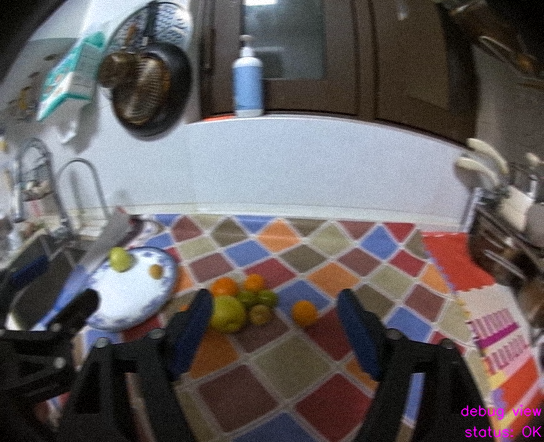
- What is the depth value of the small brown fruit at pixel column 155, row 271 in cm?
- around 32.2 cm
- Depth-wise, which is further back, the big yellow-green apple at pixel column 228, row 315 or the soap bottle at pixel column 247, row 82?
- the soap bottle
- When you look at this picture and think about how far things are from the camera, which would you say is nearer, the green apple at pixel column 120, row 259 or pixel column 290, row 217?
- the green apple at pixel column 120, row 259
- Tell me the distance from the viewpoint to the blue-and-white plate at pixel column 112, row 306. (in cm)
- around 26.1 cm
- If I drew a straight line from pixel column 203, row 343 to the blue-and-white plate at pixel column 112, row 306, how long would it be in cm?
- around 18.5 cm
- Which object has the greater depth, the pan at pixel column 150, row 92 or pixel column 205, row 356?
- the pan at pixel column 150, row 92
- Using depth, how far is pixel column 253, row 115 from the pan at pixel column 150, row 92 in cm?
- around 22.7 cm
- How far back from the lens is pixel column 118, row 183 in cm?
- around 45.5 cm
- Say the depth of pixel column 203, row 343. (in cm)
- around 23.4 cm
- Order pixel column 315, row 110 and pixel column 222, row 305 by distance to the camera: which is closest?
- pixel column 222, row 305
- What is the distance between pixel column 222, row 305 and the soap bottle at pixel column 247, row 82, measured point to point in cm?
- around 39.3 cm
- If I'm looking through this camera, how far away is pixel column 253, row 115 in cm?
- around 37.4 cm
